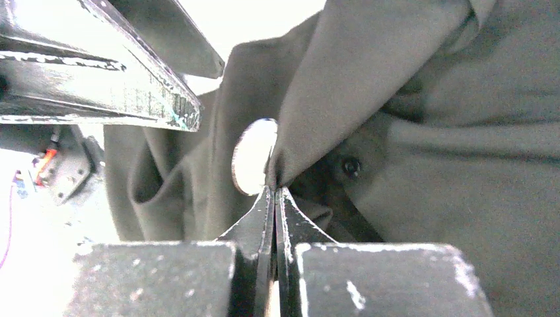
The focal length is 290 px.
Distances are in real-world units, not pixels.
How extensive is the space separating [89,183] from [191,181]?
15.9cm

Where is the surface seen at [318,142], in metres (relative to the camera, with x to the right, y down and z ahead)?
(0.020, -0.008, 0.141)

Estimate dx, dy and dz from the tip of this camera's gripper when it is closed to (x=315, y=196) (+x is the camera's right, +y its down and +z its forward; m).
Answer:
(0.027, 0.008, 0.043)

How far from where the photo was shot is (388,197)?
180 millimetres

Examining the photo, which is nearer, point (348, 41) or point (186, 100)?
point (186, 100)

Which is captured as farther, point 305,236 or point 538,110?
point 538,110

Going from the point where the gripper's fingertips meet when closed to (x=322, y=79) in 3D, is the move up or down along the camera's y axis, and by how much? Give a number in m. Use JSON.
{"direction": "up", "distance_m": 0.059}

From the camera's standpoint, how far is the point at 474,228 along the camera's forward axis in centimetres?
16.0

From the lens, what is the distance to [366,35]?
0.160m

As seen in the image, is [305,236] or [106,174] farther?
[106,174]

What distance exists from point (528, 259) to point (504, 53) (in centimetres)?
11.6

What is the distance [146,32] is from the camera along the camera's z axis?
15.8cm

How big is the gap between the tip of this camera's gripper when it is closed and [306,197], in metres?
0.045

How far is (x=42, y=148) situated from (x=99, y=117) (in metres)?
0.320

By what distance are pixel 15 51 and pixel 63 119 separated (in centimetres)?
2.5

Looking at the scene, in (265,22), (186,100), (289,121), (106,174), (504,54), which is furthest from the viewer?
(106,174)

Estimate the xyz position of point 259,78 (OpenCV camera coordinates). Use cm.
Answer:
(-1.5, -6.4, 22.7)

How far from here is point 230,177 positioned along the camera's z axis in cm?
19.2

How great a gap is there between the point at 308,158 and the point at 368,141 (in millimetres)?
67

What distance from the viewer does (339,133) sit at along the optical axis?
145 mm

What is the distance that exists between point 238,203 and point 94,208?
21.9 cm

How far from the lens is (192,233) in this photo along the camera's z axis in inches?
9.82

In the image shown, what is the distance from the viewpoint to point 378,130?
7.25 inches

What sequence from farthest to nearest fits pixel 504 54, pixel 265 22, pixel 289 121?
pixel 265 22, pixel 504 54, pixel 289 121

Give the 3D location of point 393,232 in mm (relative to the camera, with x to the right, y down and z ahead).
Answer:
(72, 45, 177)

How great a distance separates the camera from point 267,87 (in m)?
0.225

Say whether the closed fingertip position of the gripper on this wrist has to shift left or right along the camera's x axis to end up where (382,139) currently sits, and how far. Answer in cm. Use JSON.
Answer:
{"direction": "right", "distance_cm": 6.8}
